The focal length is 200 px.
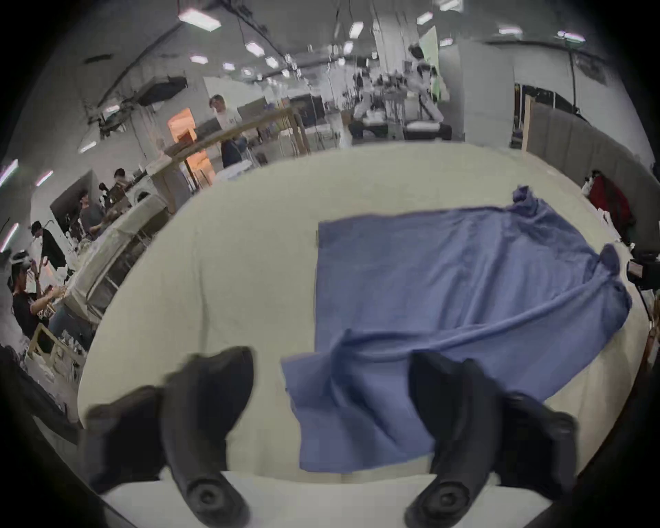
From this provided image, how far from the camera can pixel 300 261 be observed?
0.316 meters

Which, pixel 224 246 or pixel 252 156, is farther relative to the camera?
pixel 252 156

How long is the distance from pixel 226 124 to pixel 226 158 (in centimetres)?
43.9

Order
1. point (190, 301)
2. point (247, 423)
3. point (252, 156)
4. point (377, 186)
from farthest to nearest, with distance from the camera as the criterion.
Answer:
point (252, 156), point (377, 186), point (190, 301), point (247, 423)

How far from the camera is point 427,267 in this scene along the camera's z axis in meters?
0.248

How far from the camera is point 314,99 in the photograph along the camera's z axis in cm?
560.1

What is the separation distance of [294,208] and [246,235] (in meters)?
0.129

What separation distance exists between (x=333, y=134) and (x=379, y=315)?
4.289 m

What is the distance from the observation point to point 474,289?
0.205 metres

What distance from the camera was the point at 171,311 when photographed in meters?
0.285

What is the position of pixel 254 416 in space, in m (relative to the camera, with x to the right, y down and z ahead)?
(-0.082, 0.162, 0.158)

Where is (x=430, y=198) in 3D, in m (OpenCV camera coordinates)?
(0.222, -0.146, 0.384)

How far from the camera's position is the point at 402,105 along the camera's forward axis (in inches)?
98.00

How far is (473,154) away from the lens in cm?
60.4

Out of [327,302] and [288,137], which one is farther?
[288,137]

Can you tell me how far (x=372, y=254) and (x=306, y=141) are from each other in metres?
2.142

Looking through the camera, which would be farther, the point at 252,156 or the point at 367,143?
the point at 367,143

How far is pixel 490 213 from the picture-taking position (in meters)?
0.299

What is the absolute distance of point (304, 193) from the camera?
19.85 inches

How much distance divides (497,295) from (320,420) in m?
0.249

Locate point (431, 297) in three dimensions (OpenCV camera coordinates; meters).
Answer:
(0.123, 0.039, 0.215)

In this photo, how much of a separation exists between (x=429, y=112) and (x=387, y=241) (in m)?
3.001

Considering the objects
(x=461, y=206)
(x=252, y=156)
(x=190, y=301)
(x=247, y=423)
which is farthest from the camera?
(x=252, y=156)
